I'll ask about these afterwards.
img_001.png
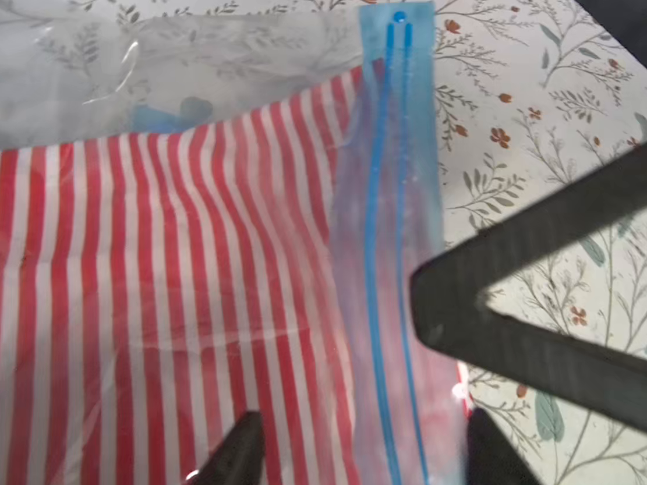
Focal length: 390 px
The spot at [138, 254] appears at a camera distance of 18.9 cm.
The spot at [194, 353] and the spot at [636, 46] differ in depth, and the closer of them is the spot at [194, 353].
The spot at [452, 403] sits 17.0 cm from the camera.
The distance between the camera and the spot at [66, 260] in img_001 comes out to 18.7 cm.
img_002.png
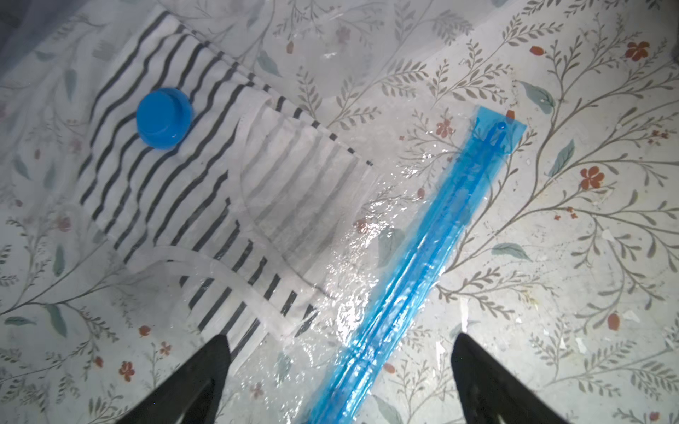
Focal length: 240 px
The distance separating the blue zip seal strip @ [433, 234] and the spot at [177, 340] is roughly 23.8 cm.
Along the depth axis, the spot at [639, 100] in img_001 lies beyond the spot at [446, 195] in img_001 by 7.3 cm.
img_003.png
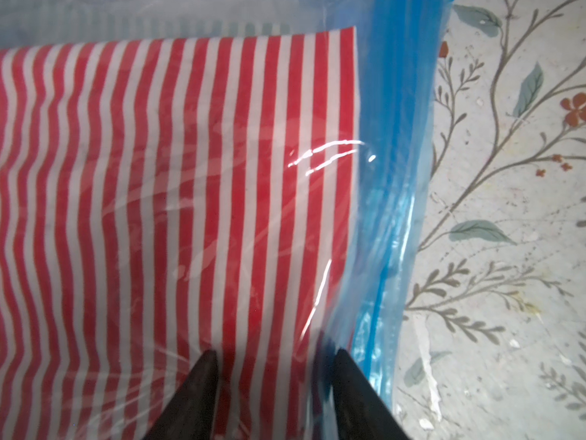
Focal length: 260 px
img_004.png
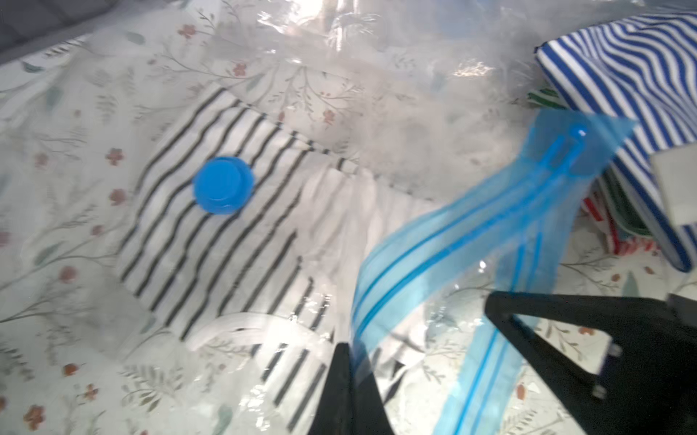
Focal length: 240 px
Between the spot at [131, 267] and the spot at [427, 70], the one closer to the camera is the spot at [131, 267].
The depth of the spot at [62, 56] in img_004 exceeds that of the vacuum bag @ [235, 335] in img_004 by 5.0 cm.
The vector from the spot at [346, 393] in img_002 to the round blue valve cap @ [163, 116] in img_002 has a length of 26.4 cm.
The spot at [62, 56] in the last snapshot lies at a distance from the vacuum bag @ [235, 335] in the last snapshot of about 33.2 cm.
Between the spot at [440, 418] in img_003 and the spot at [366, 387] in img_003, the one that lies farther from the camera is the spot at [440, 418] in img_003.
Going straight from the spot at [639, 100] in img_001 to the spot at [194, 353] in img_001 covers 40.4 cm.
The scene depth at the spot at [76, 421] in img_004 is 19.6 cm.
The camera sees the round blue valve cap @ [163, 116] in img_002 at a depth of 20.5 cm.
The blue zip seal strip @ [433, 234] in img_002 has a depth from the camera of 18.4 cm.
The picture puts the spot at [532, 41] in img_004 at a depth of 26.3 cm.
